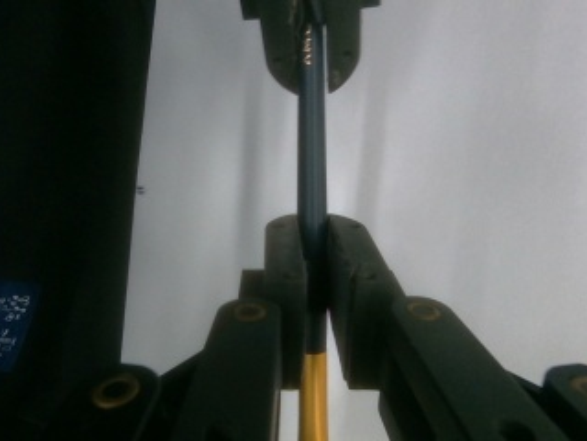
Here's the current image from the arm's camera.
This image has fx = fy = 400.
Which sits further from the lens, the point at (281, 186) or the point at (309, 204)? The point at (281, 186).
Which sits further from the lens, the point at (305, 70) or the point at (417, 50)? The point at (417, 50).
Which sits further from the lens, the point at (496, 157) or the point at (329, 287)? The point at (496, 157).
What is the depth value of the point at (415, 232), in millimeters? 153 mm.
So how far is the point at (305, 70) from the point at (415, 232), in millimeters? 90 mm.
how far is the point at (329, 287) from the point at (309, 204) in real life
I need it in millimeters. 19 mm.
